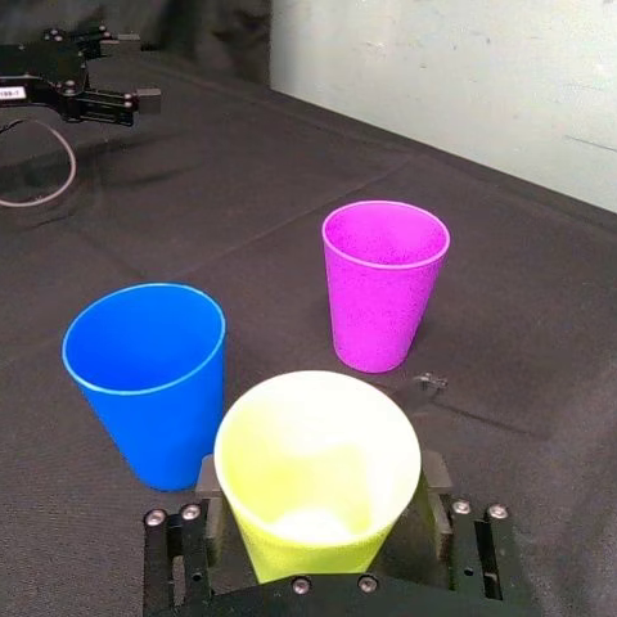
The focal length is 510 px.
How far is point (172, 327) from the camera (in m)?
0.236
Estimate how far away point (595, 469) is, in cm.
24.4
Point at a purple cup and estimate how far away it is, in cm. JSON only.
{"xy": [384, 247], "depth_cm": 29.7}
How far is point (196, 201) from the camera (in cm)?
45.3
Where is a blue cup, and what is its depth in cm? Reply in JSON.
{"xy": [143, 352], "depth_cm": 24.1}
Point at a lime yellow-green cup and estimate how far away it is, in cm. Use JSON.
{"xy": [319, 455], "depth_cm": 18.5}
